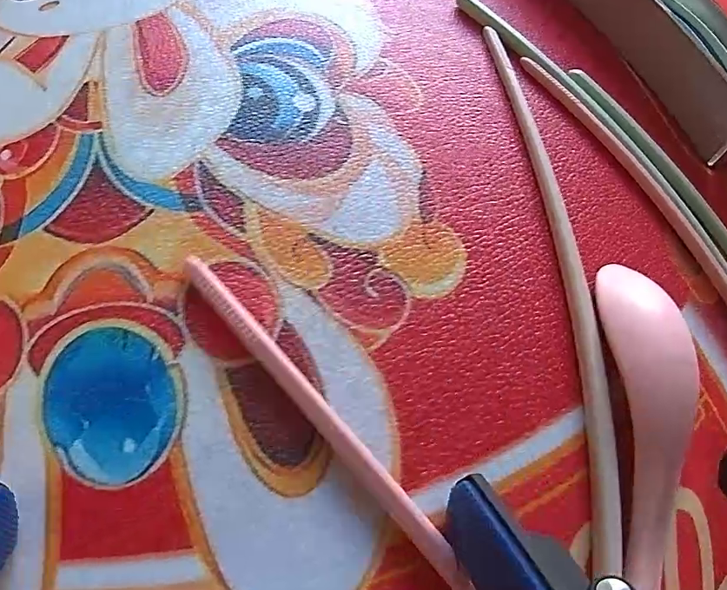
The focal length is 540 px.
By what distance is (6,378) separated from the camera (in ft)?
0.352

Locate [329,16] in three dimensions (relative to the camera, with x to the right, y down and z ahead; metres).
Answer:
(-0.008, -0.108, 0.189)

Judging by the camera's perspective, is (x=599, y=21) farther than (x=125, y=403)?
Yes

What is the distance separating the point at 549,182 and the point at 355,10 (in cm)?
10.0

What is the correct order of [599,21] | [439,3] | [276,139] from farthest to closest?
[599,21]
[439,3]
[276,139]

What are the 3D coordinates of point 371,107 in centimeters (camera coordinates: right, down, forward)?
(0.5, -6.1, 16.9)

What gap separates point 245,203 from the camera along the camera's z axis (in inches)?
5.61

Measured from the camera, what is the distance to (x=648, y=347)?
0.436ft

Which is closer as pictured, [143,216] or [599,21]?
[143,216]

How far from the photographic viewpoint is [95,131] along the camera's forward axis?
0.144 metres

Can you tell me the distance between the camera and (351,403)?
125 mm

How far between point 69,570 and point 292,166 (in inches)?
4.81

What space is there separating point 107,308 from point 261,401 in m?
0.045

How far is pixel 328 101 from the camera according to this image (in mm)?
166

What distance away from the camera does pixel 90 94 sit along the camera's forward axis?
0.150 meters

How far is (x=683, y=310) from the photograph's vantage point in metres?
0.165

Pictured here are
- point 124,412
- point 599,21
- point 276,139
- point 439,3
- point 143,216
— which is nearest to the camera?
point 124,412

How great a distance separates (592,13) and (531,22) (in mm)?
48

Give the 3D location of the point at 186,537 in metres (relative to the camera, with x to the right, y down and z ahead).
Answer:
(-0.037, 0.053, 0.103)

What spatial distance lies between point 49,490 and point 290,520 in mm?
56

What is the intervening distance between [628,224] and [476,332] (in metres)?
0.082

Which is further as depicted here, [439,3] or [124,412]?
[439,3]

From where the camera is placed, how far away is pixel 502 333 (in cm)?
14.3
